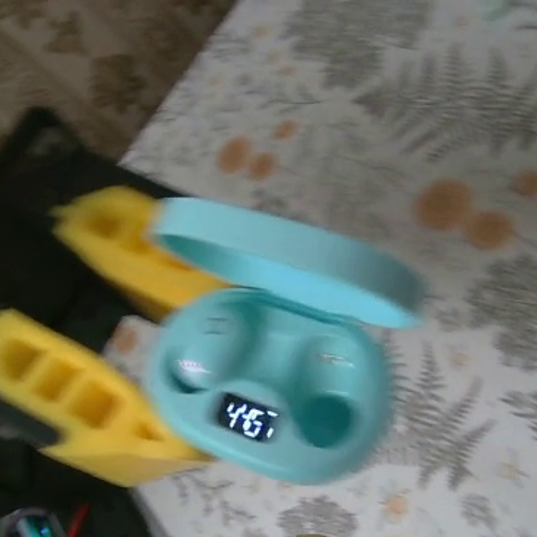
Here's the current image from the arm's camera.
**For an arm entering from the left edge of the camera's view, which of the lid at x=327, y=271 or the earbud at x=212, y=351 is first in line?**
the earbud

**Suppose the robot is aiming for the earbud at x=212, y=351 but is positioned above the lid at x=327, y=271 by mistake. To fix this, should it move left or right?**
left

